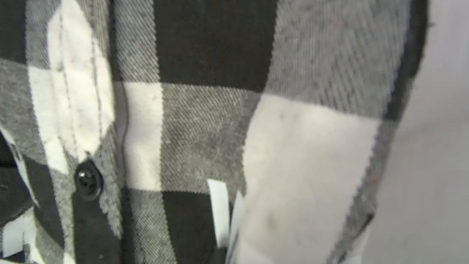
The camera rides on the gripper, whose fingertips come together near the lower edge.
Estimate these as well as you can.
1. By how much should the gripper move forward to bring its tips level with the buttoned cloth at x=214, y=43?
0.012 metres.
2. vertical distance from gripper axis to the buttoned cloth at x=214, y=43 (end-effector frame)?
Up: 0.069 metres.
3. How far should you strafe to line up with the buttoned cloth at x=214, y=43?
Left: 0.010 metres.
